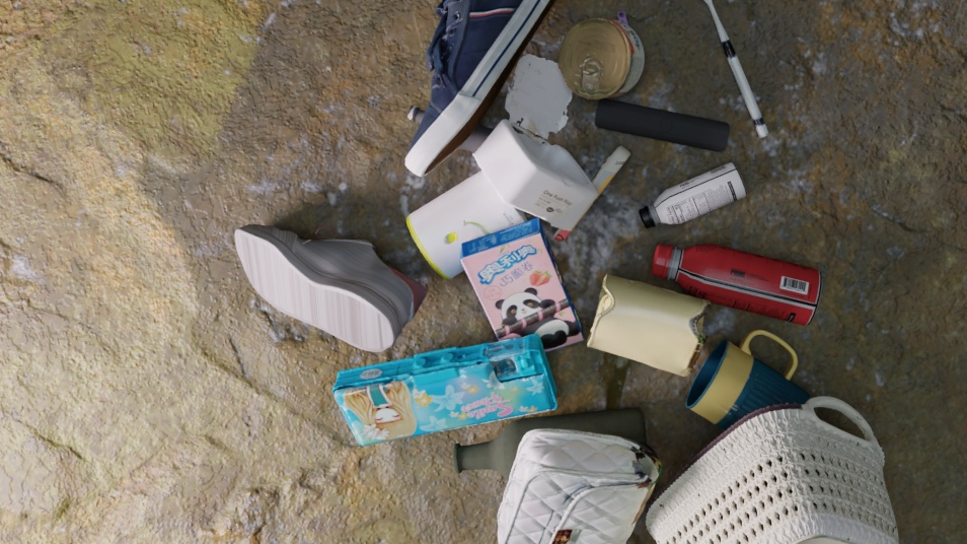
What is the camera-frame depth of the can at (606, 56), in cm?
99.8
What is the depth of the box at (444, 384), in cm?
100.2
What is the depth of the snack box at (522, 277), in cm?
98.4
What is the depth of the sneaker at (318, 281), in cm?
101.5
